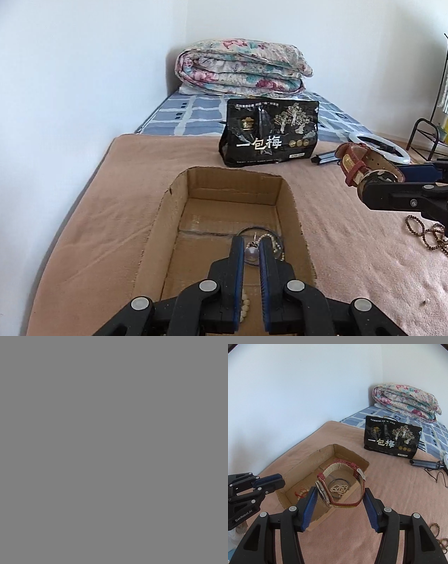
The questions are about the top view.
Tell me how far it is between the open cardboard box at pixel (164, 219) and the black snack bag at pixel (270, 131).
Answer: Approx. 12.3 in.
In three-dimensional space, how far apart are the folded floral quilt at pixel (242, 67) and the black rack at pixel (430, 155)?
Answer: Approx. 69.8 in.
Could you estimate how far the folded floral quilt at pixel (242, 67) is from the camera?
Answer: Approx. 40.7 in.
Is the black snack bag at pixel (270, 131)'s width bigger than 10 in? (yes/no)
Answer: No.
